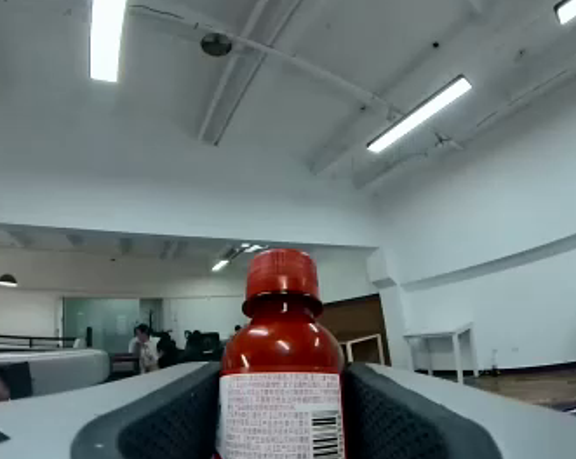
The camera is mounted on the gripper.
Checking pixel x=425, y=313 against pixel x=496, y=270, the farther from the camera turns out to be pixel x=425, y=313.
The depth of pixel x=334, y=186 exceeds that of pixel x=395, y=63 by 1.82 meters.
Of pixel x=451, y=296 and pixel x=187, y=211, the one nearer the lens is pixel x=187, y=211.
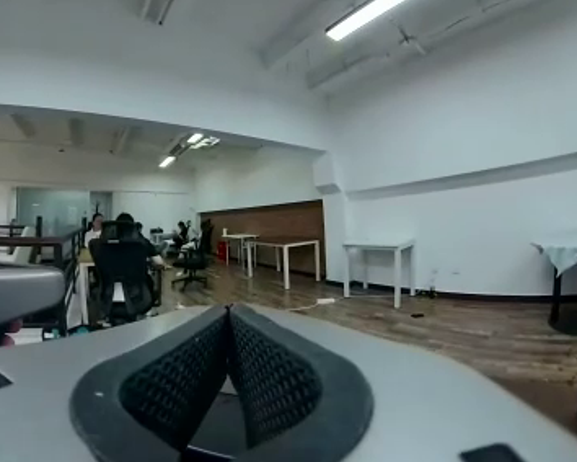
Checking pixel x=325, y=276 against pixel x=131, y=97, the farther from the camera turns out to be pixel x=325, y=276.
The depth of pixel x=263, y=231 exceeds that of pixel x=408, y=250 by 2.32 meters.
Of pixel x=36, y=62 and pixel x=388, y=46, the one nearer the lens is pixel x=36, y=62.
